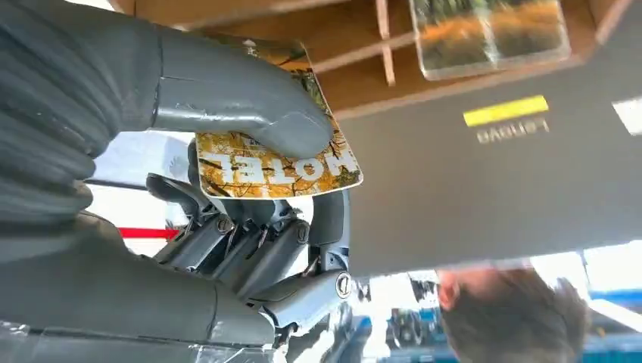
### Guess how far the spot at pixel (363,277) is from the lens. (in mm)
293 millimeters

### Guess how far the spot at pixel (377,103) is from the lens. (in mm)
173 millimeters

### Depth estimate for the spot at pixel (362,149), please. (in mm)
338 millimeters

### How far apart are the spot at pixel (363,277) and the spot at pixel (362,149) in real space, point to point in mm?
128 millimeters

